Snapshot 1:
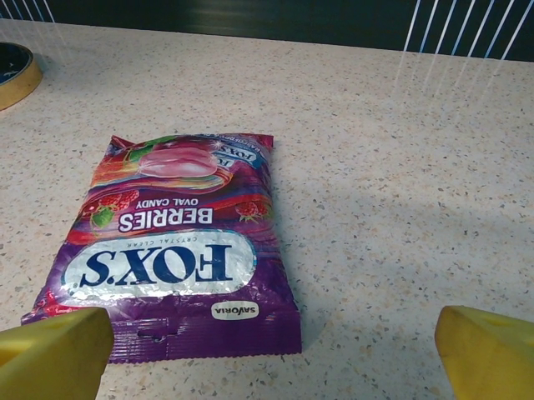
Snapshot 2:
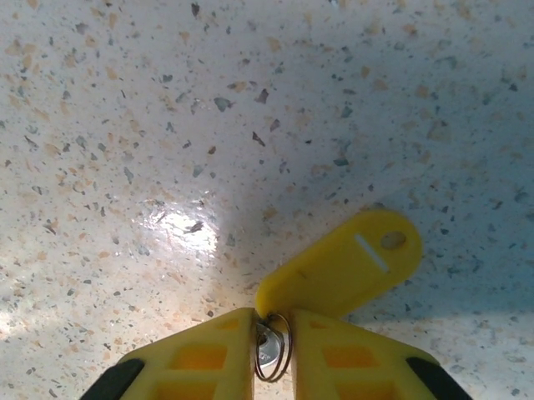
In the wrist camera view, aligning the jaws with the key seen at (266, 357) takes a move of 2 millimeters left and 11 millimeters down.
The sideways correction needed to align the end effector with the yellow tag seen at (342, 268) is 18 millimeters right.
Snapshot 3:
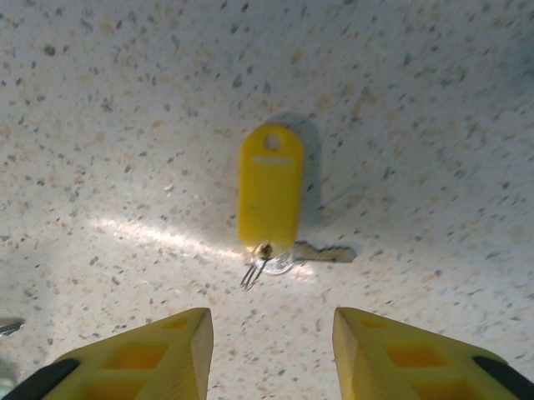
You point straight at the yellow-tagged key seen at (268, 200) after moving 1 millimeter left and 22 millimeters up.
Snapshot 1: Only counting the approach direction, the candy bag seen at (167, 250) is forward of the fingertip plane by 73 millimeters.
